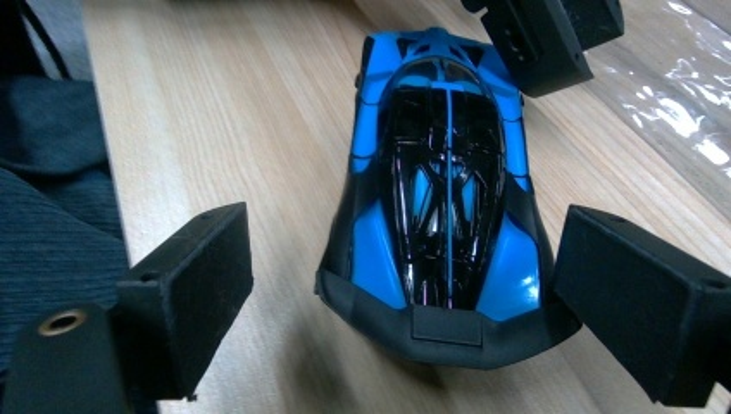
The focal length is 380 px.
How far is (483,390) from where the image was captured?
113 mm

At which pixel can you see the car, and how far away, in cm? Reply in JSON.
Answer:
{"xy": [443, 181], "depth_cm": 11.6}

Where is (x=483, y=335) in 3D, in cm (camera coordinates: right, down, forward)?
(3.0, 3.3, 9.6)

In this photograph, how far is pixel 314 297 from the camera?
126 mm

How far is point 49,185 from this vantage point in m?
0.17

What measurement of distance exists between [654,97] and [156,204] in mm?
232

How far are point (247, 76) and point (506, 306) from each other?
5.94 inches

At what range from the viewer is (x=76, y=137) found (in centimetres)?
19.1

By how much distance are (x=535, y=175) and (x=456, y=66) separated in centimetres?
5.6

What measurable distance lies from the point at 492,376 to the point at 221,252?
0.294ft

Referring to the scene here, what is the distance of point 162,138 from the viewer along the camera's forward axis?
6.17 inches

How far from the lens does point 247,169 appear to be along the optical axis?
5.93 inches

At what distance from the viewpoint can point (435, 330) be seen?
0.10m

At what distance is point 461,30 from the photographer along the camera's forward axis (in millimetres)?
204

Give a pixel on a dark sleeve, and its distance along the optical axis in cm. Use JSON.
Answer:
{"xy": [42, 173], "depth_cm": 16.8}

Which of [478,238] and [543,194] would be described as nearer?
[478,238]

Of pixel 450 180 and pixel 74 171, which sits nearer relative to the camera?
pixel 450 180

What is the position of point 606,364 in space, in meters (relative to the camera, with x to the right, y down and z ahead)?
(0.077, 0.050, 0.119)

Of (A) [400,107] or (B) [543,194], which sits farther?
(B) [543,194]
